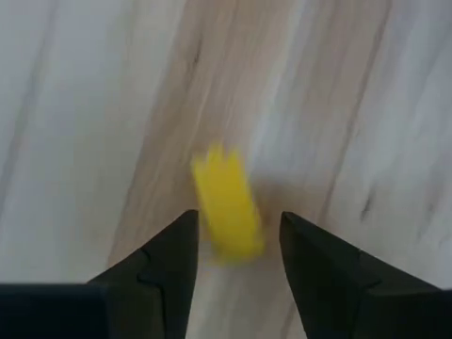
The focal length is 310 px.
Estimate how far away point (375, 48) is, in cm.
12.2
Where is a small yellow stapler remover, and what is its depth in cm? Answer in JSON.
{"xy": [226, 209], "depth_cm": 10.6}
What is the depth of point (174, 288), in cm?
6.9
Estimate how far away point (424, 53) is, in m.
0.123
